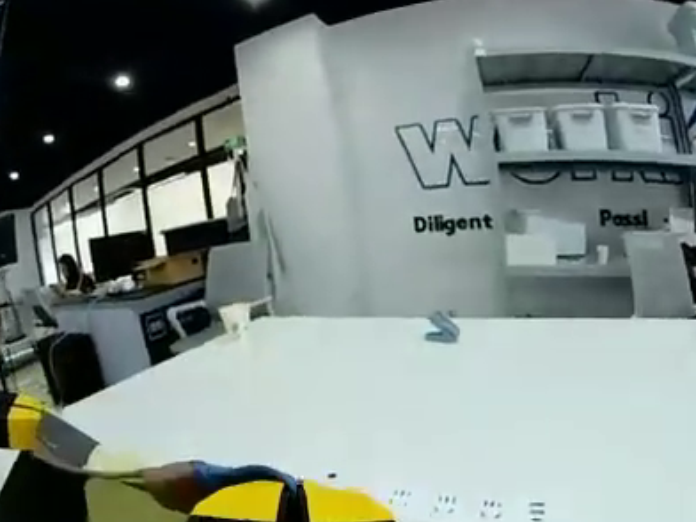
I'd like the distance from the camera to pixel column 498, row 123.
about 175.0 centimetres
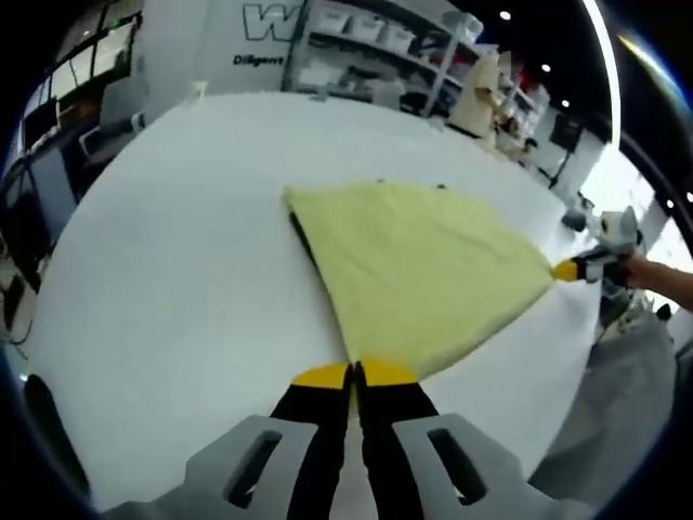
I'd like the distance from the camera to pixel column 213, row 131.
about 33.7 centimetres
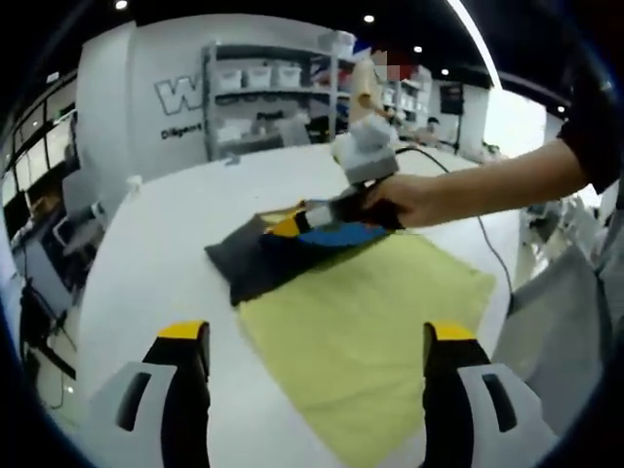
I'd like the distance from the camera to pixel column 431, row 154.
about 134.4 centimetres
